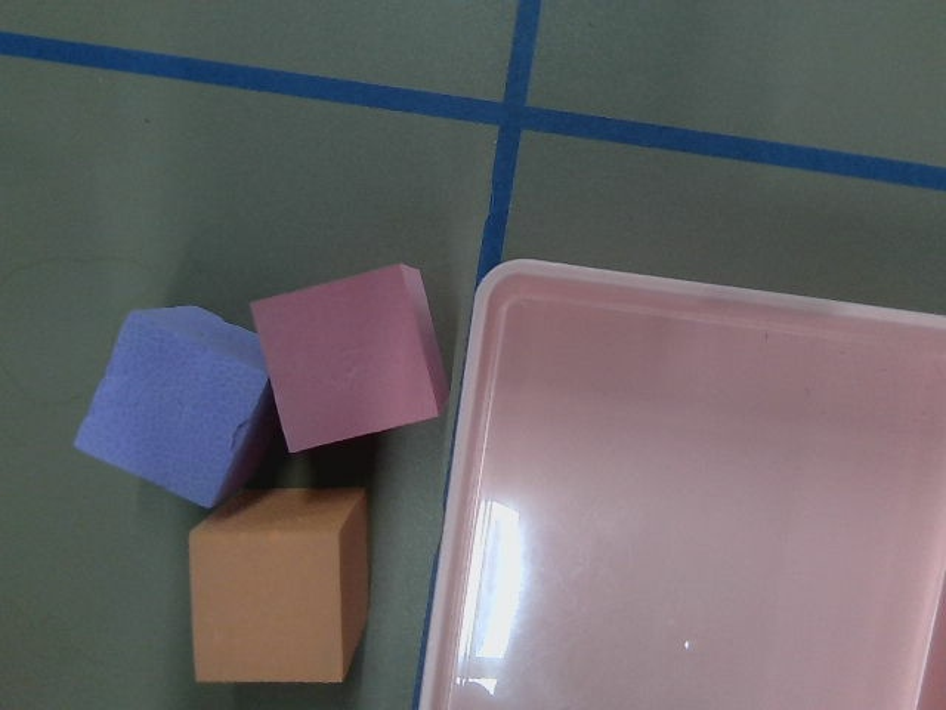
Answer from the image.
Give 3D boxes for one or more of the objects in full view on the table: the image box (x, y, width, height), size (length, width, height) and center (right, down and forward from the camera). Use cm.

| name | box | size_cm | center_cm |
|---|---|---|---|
| blue cube | [75, 306, 200, 201] | [6.4, 6.3, 5.7] | [-11.3, 1.8, 29.2] |
| orange cube | [189, 488, 179, 194] | [6.4, 6.3, 5.8] | [-7.9, 9.5, 29.8] |

